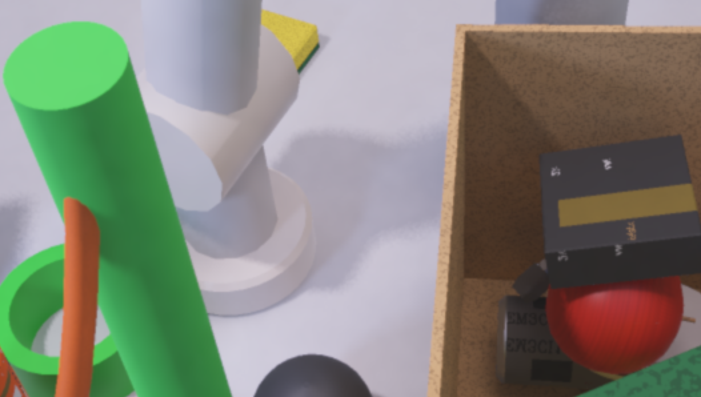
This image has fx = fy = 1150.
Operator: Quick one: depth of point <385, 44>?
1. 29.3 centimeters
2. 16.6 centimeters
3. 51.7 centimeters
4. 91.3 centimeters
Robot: 4. 91.3 centimeters
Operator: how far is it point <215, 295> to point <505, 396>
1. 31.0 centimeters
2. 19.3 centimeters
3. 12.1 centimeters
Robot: 2. 19.3 centimeters
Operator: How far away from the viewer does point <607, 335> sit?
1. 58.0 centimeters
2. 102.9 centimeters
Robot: 1. 58.0 centimeters
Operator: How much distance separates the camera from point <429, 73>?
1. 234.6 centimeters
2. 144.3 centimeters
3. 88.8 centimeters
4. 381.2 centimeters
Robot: 3. 88.8 centimeters
